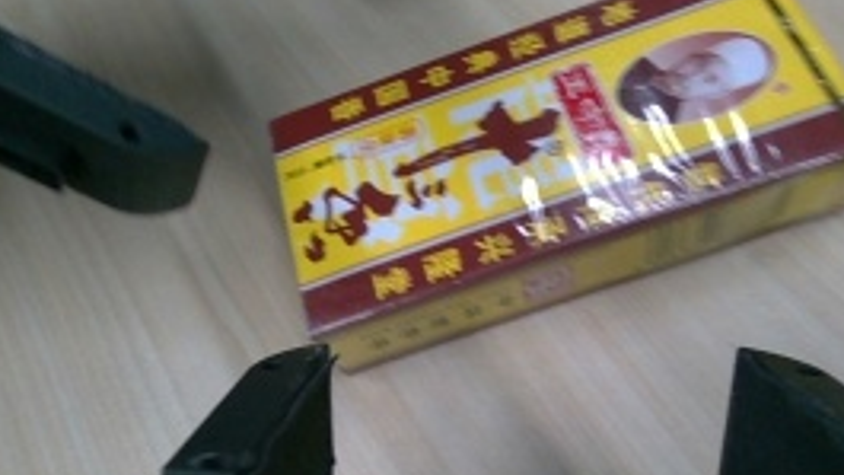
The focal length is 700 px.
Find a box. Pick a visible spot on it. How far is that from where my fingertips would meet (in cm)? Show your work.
Where the fingertips would meet: at (515, 381), depth ≈ 11.2 cm
Box: at (651, 125), depth ≈ 14.3 cm
Ahead = object depth − fingertip depth = 14.3 − 11.2 = 3.1 cm
Right of the fingertips ≈ 3.1 cm
Down from the fingertips ≈ -5.1 cm
Distance = √(ahead² + right² + down²) = √(3.1² + 3.1² + (-5.1)²) = 6.7 cm
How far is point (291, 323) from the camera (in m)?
0.172
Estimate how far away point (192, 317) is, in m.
0.178
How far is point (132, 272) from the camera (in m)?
0.188
